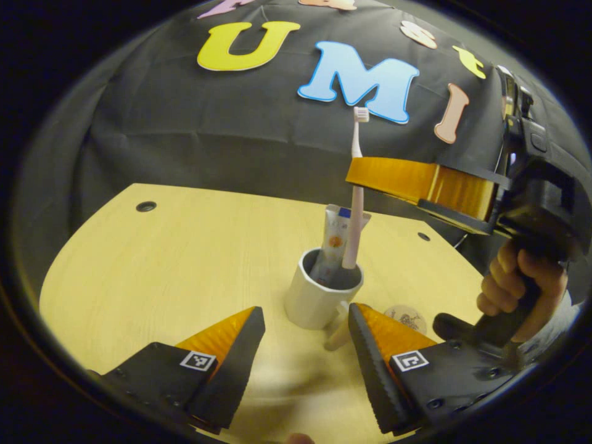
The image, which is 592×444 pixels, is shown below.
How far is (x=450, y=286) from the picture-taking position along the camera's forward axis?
399 mm

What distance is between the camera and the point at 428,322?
0.933ft

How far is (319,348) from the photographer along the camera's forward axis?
0.224 meters

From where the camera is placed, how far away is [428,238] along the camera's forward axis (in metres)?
0.651

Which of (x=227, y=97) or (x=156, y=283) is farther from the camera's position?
(x=227, y=97)

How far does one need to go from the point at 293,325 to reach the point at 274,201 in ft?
1.494

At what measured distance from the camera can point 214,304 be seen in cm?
25.5

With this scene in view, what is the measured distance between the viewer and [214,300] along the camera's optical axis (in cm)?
26.2

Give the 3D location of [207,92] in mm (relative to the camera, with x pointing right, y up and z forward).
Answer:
(-294, 477, 457)

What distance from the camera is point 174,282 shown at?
266mm

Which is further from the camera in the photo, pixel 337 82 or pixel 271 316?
pixel 337 82

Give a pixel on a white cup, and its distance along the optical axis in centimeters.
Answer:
[317, 298], 20.9 centimeters

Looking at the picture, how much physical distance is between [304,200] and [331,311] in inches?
20.76

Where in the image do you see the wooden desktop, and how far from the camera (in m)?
[173,259], 0.310 m

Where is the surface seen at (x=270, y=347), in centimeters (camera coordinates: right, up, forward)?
(-3.8, -19.0, 21.3)

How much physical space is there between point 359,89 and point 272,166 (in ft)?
1.399

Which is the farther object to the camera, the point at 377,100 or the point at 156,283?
the point at 377,100

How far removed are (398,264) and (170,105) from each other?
0.913 m

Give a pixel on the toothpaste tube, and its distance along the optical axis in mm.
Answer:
(335, 237), 214 mm

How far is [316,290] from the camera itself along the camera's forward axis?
0.673ft

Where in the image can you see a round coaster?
(406, 317)

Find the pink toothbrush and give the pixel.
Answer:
(356, 203)
